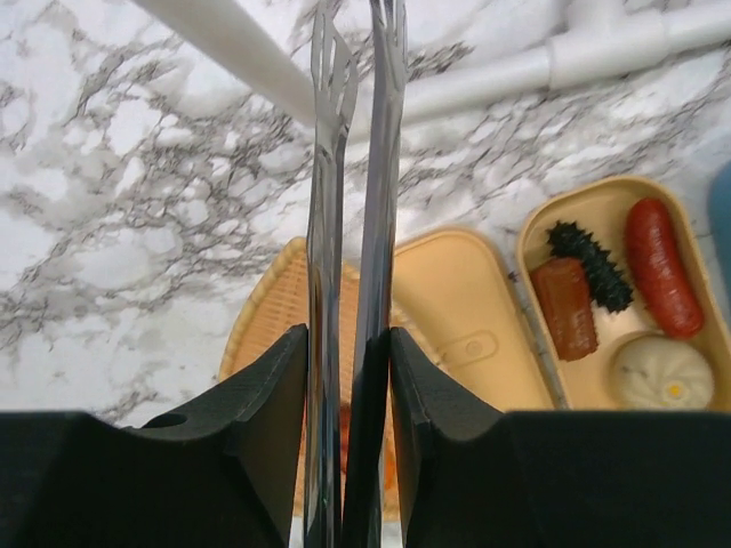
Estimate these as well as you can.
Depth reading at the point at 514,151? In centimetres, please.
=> ~32.7 centimeters
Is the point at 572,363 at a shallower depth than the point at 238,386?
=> no
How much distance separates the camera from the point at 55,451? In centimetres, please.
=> ~3.5 centimeters
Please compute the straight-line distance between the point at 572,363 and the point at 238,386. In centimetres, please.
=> ~29.4 centimeters
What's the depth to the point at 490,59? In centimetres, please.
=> ~32.4 centimeters
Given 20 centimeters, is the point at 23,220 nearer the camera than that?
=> no
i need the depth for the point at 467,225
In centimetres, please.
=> ~33.9 centimeters
